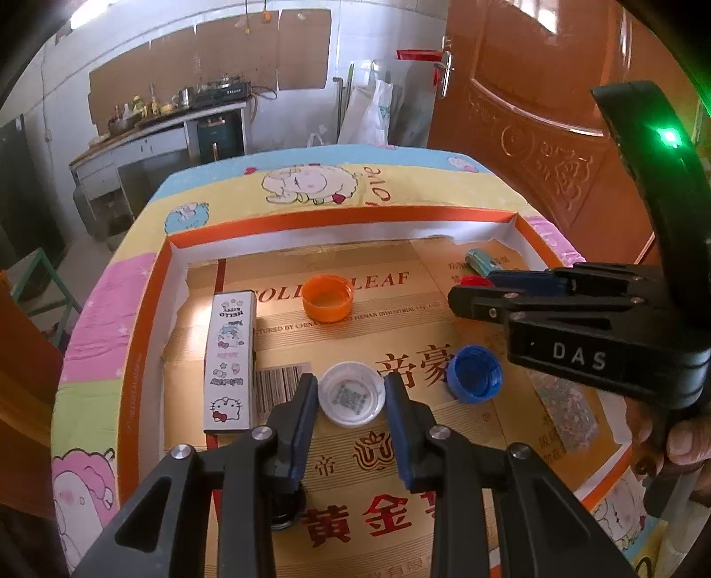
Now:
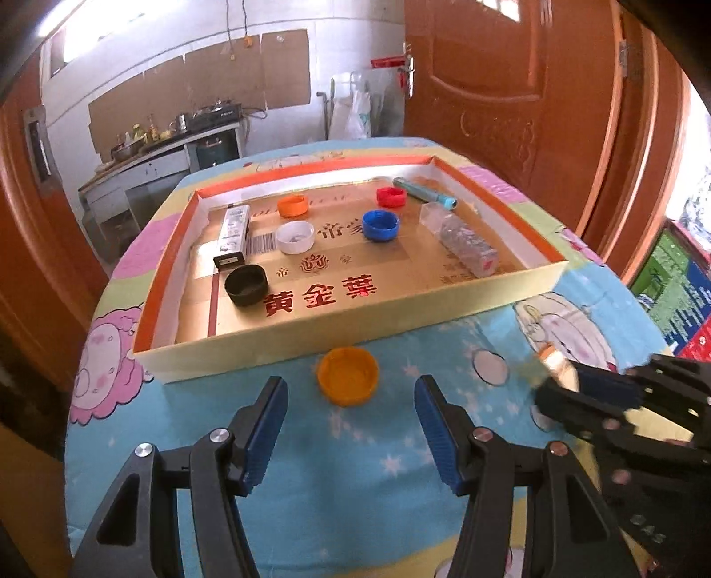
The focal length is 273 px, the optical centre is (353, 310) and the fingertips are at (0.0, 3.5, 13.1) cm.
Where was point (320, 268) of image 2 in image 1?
[387, 463]
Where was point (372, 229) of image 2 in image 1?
[464, 391]
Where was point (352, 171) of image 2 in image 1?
[406, 226]
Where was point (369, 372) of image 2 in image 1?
out of view
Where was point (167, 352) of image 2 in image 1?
out of view
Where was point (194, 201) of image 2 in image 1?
[166, 254]
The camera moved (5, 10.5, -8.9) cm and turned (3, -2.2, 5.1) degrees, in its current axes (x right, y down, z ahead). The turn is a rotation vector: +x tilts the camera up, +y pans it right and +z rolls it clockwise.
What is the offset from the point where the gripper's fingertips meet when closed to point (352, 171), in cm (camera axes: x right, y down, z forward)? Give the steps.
In image 1: (406, 226)
Lens distortion: too large to triangulate
Depth by eye ≈ 29.5 cm
Right of the camera ≈ -0.1 cm
Down from the camera ≈ -16.5 cm
Offset = (right, down, depth) - fingertips = (-0.1, -16.5, 29.5) - (0.0, 3.5, 13.1) = (-0.1, -20.0, 16.4) cm
Would closing now pinch that exact spot? no
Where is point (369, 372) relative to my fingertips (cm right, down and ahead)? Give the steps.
In image 1: out of view, so can't triangulate
Depth by eye ≈ 13.5 cm
Right of the camera = (x - centre x) · depth / focal length = (369 - 353) · 13.5 / 273 = 0.8 cm
Down from the camera = (y - centre y) · depth / focal length = (372 - 310) · 13.5 / 273 = 3.1 cm
Offset = (right, down, depth) - fingertips = (0.8, 3.1, 13.5) - (0.0, 3.5, 13.1) = (0.8, -0.4, 0.4) cm
Would closing now pinch that exact spot? maybe
